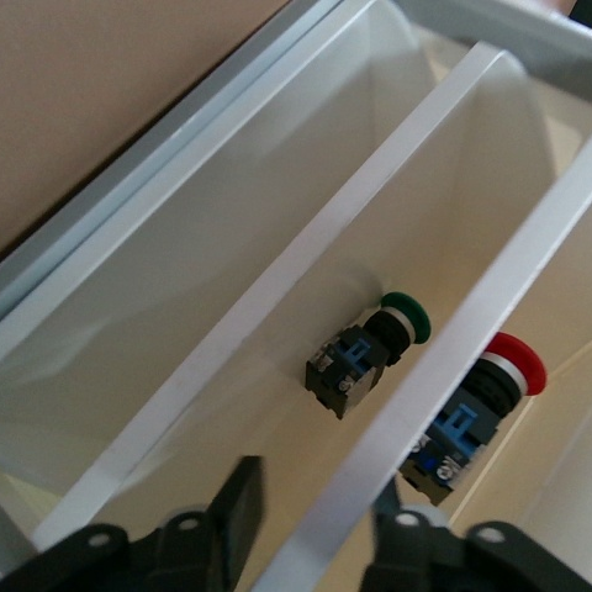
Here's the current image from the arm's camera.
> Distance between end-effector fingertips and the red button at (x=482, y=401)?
Around 96 mm to the red button at (x=482, y=401).
